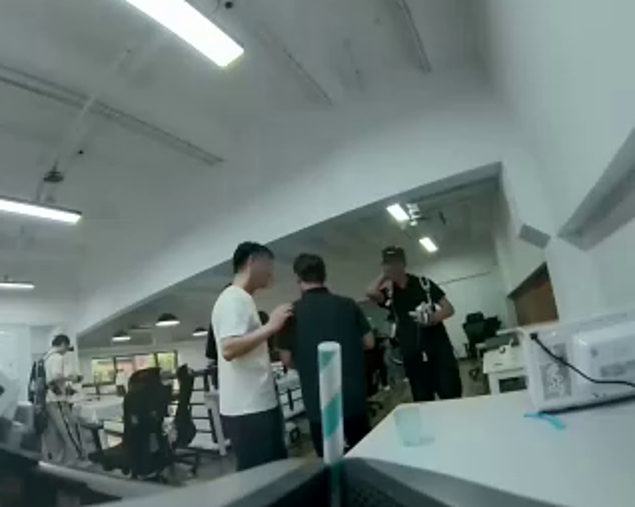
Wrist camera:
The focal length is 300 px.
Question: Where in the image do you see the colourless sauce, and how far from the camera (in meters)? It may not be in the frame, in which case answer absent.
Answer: absent

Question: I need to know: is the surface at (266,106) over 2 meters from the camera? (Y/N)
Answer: Y

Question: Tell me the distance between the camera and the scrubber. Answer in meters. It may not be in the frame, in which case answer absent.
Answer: absent

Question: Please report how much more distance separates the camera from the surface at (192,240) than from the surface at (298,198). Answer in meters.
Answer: 0.8 meters more distance.

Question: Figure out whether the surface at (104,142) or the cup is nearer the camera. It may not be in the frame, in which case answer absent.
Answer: The cup is nearer the lens.

